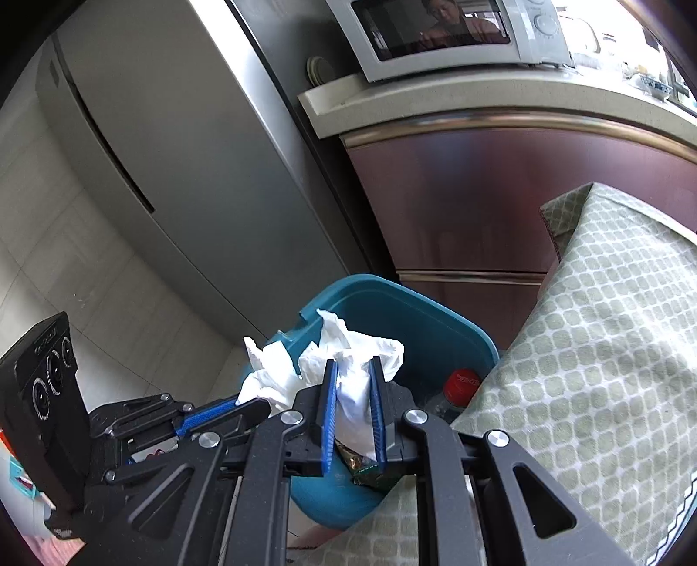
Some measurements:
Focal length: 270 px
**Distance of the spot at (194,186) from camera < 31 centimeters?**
no

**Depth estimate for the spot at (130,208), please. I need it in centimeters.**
57.8 centimeters

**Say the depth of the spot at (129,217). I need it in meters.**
0.621 meters

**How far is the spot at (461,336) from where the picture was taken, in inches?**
7.8 inches

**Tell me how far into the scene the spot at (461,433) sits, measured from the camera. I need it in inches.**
2.9 inches

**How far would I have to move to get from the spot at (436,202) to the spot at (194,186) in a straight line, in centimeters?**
45.6 centimeters

